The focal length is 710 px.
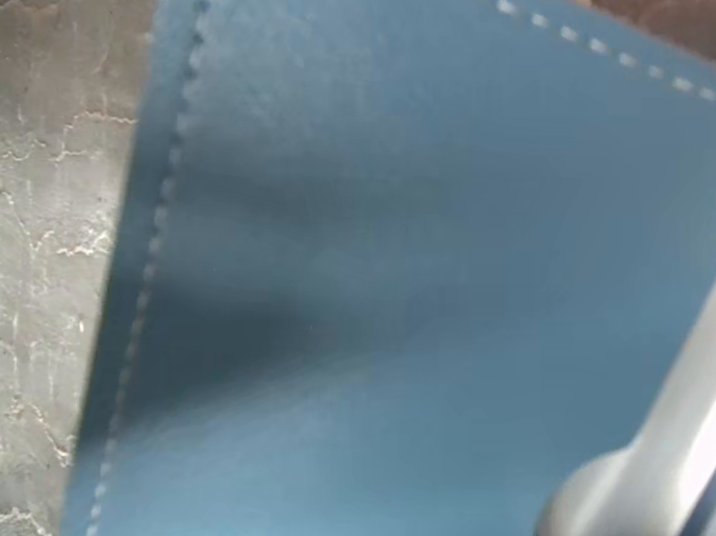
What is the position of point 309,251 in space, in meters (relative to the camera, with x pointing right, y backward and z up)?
(-0.004, -0.073, 0.002)

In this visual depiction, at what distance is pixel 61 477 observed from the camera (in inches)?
9.61

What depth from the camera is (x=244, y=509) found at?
0.087 meters

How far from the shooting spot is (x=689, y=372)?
0.260 feet

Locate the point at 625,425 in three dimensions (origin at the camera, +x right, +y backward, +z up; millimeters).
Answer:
(33, -82, -18)

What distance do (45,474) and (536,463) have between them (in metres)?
0.204

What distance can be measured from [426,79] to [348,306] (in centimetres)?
2.3

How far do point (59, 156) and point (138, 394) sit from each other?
0.573ft

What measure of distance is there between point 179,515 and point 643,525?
55 millimetres

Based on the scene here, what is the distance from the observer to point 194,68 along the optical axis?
6.6 centimetres

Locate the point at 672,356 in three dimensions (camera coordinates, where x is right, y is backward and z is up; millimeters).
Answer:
(37, -79, -10)

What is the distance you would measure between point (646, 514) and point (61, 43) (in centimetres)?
21.3

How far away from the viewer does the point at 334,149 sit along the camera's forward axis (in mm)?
68

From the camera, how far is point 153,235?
0.242ft

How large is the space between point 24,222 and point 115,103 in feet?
0.218

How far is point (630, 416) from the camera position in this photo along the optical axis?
0.082 m

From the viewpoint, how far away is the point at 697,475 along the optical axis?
0.271ft

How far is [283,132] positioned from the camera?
68mm
